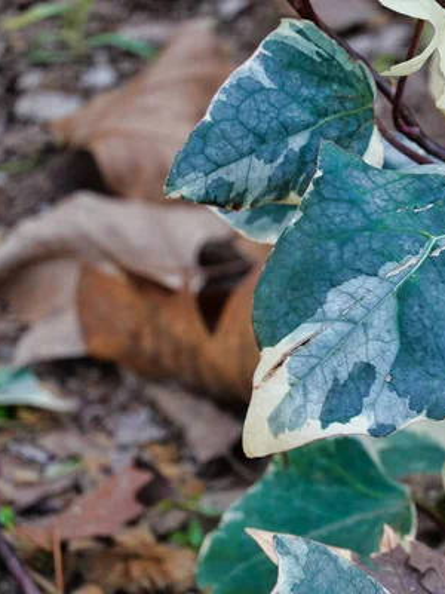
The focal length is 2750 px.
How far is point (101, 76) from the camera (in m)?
1.392
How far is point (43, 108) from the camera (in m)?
1.350
